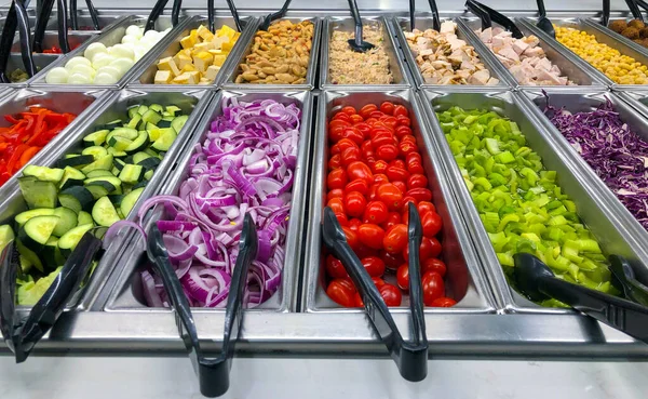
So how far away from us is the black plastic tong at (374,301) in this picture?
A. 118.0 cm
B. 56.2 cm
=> B
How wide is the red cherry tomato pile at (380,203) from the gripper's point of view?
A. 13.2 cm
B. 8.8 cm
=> A
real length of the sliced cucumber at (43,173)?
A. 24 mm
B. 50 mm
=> B
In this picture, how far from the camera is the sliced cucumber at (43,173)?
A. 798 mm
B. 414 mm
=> A
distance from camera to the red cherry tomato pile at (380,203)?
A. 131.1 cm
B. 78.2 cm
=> B
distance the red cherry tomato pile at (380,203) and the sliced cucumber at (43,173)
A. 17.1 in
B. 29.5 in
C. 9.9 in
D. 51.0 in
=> A
